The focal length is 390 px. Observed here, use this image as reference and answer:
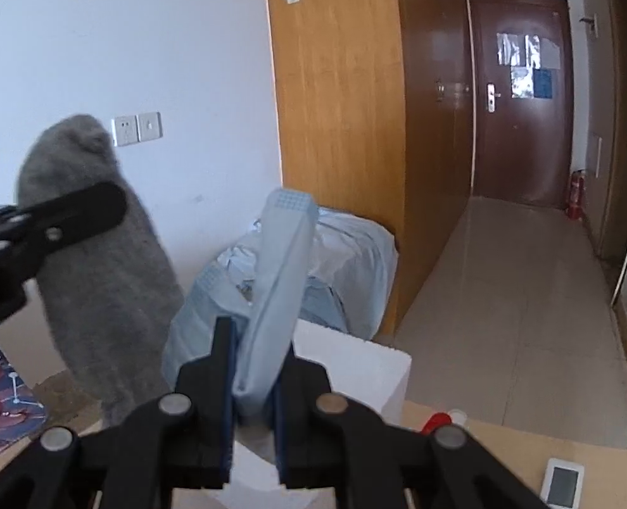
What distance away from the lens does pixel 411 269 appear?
1856 millimetres

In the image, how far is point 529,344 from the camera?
1630mm

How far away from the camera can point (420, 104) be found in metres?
1.59

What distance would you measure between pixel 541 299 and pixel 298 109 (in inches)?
66.74

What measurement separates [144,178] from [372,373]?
3.493 ft

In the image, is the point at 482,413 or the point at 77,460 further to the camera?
the point at 482,413

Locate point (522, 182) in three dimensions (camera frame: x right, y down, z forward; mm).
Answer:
(2110, -665, 3432)

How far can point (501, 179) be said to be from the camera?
11.578 ft

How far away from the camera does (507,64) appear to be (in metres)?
3.04

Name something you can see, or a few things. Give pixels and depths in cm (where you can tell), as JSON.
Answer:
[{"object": "white foam box", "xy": [368, 373], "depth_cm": 28.9}, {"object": "light blue face mask", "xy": [282, 266], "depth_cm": 10.7}, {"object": "red bottle cap", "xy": [439, 421]}, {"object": "white remote", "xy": [563, 485]}]

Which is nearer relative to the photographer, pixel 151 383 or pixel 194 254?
pixel 151 383

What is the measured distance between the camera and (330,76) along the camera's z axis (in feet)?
4.84

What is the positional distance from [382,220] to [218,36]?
993mm

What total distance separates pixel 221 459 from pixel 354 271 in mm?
1333

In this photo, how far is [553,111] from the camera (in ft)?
9.84

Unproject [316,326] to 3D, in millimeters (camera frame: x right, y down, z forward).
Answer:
(4, 64, 340)

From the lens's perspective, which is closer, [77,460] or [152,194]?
[77,460]

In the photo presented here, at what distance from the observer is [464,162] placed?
121.38 inches
